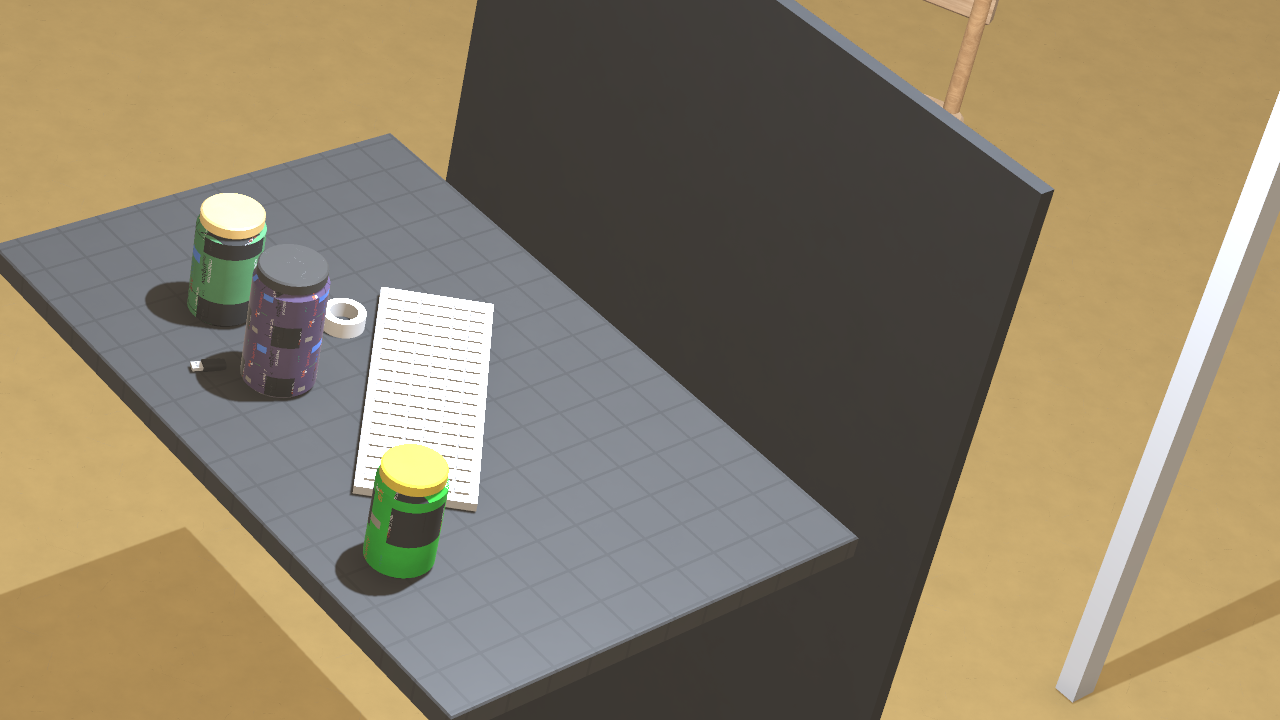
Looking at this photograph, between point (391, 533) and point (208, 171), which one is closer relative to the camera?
point (391, 533)

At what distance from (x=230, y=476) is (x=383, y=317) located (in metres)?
0.327

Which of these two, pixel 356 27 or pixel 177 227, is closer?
pixel 177 227

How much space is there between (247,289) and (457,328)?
24.1cm

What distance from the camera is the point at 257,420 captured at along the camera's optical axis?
3.026m

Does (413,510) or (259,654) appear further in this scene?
(259,654)

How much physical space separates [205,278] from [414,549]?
45.7cm

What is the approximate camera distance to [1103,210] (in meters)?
5.374

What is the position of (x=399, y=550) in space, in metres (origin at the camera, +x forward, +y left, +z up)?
(2.838, 0.240, -0.190)

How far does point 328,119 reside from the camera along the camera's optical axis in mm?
5124

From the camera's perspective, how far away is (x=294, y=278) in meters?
2.980

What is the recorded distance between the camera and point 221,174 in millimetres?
4923

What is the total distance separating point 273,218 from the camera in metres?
3.327

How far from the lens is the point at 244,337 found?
305.4 cm

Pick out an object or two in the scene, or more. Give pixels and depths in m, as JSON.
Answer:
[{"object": "jar", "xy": [285, 321], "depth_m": 2.994}]

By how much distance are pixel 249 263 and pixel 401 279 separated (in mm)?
236

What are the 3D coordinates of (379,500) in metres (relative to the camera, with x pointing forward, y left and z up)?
(2.819, 0.258, -0.139)

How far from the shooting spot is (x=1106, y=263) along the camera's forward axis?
5228mm
